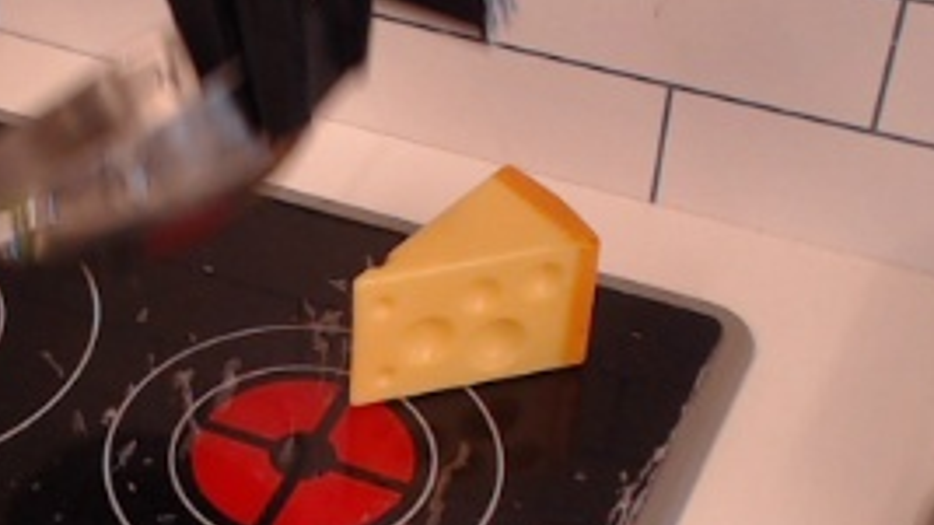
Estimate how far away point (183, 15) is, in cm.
41.9
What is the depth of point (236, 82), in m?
0.432
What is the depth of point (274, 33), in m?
0.405
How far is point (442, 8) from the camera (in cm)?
38.6
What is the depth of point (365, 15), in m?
0.423
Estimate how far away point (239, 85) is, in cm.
43.3
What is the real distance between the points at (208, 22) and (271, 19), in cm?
1.8
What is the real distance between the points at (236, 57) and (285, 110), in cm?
1.5
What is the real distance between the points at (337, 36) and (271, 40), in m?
0.022
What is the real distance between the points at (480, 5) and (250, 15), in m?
0.061
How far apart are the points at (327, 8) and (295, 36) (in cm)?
0.8
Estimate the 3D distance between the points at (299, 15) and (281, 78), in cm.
2.1
